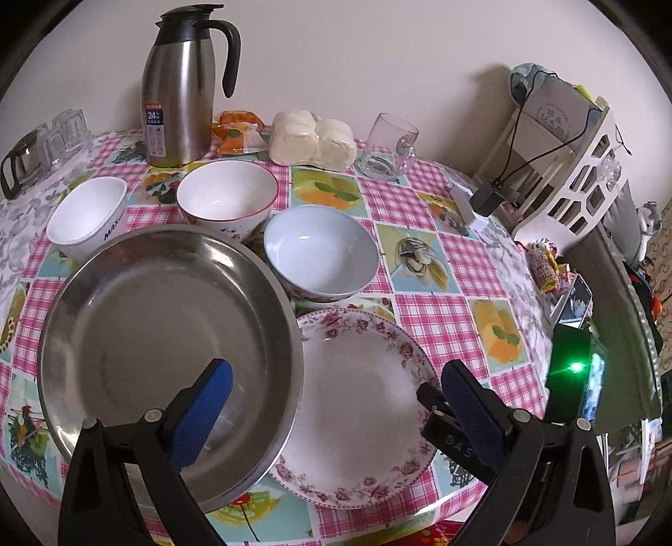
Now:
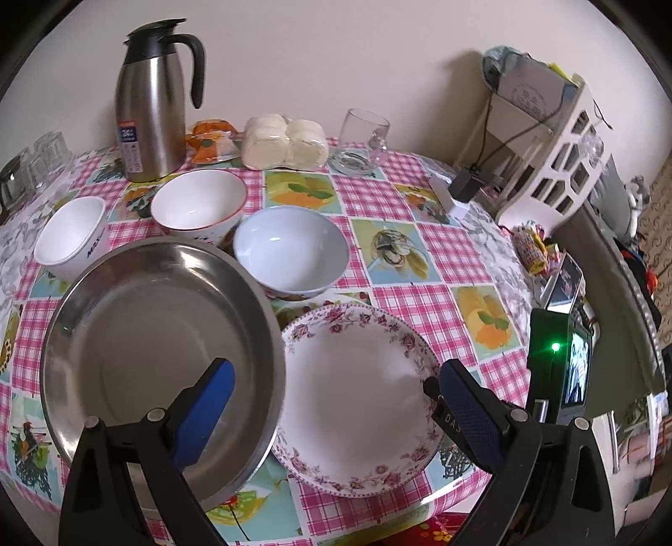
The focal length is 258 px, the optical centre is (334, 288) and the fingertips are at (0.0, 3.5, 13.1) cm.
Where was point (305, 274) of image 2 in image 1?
[333, 276]
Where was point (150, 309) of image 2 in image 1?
[163, 298]
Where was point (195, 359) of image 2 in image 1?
[208, 354]
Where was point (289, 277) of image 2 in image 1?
[317, 278]
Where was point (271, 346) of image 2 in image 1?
[290, 346]
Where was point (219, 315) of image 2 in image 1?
[235, 311]
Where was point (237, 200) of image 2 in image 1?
[268, 195]
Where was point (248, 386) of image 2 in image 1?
[261, 386]
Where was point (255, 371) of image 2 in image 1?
[270, 371]
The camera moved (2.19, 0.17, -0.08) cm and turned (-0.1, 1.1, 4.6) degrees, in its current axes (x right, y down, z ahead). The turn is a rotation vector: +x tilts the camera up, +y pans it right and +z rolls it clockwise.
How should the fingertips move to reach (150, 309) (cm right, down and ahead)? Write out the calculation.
Match in image 1: (163, 298)
Lens distortion: too large to triangulate
Depth by eye ≈ 18.7 cm
Right of the camera ≈ -16.5 cm
Down from the camera ≈ 1.8 cm
Offset = (right, down, depth) - fingertips = (-16.5, 1.8, 18.7) - (0.0, 3.5, 13.1) = (-16.5, -1.7, 5.6) cm
Between the fingers? no
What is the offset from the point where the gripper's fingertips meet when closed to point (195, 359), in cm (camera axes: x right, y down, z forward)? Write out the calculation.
Match in image 1: (208, 354)
Lens distortion: too large to triangulate
Depth by eye ≈ 18.2 cm
Right of the camera ≈ -11.3 cm
Down from the camera ≈ 5.7 cm
Offset = (right, down, depth) - fingertips = (-11.3, 5.7, 18.2) - (0.0, 3.5, 13.1) = (-11.3, 2.2, 5.1) cm
Between the fingers? no
